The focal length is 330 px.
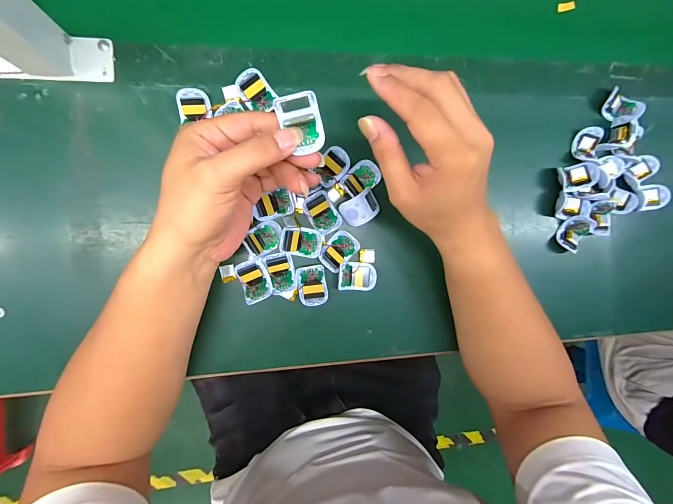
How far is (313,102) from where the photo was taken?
0.233 m

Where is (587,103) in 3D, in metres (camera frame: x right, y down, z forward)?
(0.304, -0.181, 0.400)

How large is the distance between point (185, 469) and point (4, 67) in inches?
47.36

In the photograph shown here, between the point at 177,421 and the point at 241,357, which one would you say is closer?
the point at 241,357

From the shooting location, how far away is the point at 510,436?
347 mm

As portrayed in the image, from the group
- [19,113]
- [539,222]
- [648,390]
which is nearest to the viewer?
[19,113]

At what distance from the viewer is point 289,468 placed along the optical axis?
37.3 cm

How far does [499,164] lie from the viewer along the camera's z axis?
15.18 inches

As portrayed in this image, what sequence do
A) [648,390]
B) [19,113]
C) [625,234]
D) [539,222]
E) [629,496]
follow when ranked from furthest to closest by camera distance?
[648,390], [625,234], [539,222], [19,113], [629,496]

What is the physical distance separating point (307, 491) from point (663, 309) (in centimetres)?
50.8

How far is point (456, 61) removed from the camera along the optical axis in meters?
0.364

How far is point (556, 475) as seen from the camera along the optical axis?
273mm

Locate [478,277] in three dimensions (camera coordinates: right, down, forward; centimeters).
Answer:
(12.8, 2.3, 29.9)

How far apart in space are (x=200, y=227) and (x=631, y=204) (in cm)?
47.8

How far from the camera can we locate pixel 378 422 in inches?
17.65

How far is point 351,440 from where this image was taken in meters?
0.405

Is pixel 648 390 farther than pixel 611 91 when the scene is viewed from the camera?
Yes

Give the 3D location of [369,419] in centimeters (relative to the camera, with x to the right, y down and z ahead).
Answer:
(4.5, 22.9, 45.1)

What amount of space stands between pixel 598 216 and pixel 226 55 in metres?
0.461

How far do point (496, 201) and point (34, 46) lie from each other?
463 millimetres

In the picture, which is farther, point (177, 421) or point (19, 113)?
point (177, 421)

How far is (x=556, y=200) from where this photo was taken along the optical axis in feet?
1.282

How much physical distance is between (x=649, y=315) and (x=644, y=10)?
537 mm
